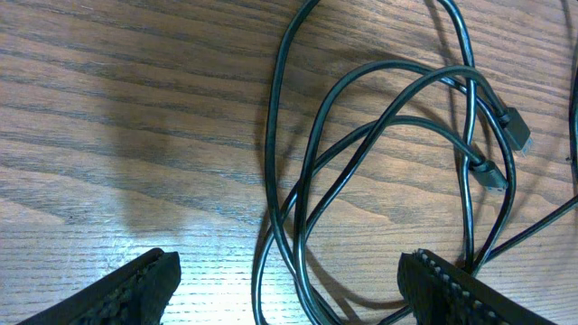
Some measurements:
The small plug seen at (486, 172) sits 0.145 meters from the gripper's fingertips.
